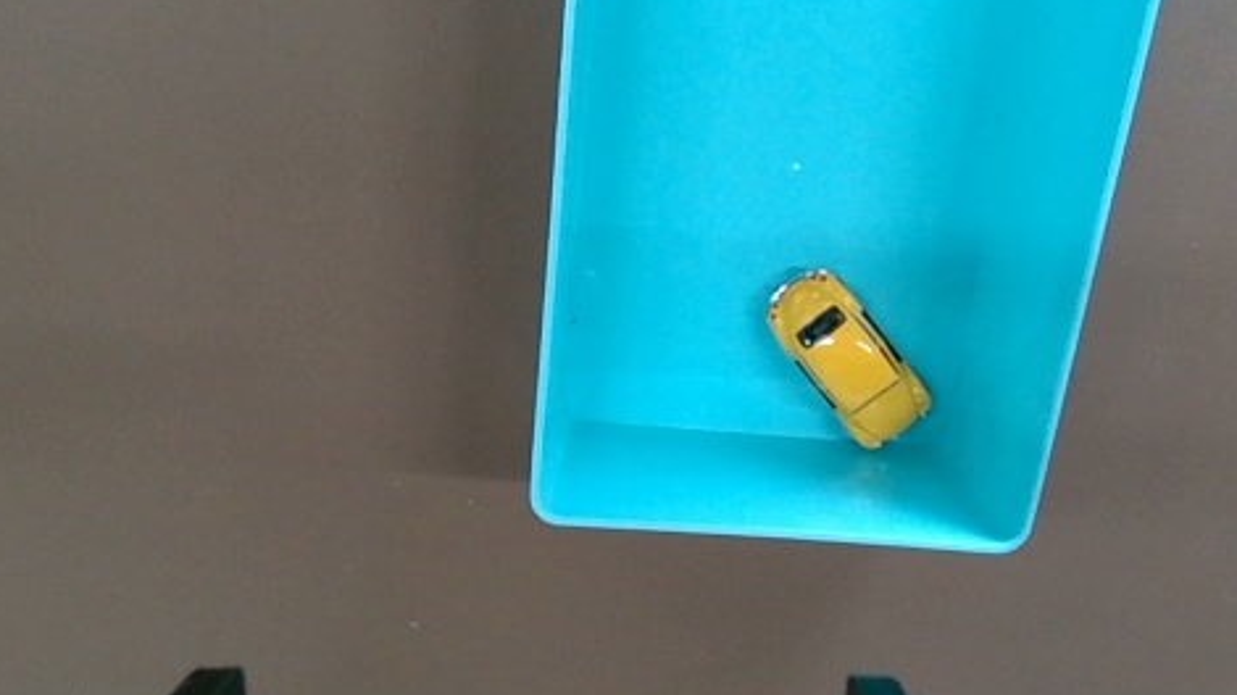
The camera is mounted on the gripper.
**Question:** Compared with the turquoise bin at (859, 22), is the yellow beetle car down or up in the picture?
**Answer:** Down.

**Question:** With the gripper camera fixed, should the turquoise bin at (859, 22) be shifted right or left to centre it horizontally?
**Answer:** Left.

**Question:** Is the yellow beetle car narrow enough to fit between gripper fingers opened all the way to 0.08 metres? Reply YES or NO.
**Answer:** YES.

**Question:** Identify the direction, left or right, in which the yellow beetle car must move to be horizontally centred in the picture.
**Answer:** Left.

